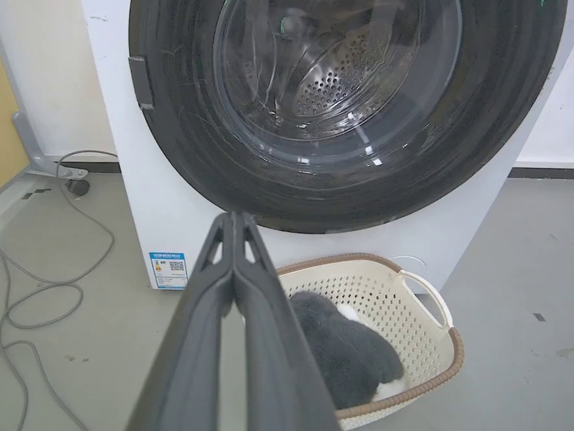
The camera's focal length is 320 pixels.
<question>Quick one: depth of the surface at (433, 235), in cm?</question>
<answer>60.1cm or so.</answer>
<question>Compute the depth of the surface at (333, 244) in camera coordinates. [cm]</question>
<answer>59.5cm.</answer>
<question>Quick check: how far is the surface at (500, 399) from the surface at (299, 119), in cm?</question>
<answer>Straight line: 58.0cm.</answer>
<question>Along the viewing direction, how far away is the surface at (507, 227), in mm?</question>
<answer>959mm or so.</answer>
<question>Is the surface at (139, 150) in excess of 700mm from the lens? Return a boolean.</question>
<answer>False</answer>
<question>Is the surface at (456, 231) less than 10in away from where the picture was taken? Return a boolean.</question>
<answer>False</answer>
